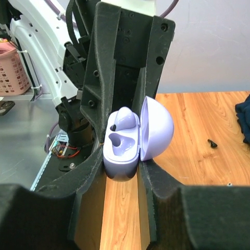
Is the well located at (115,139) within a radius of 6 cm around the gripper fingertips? yes
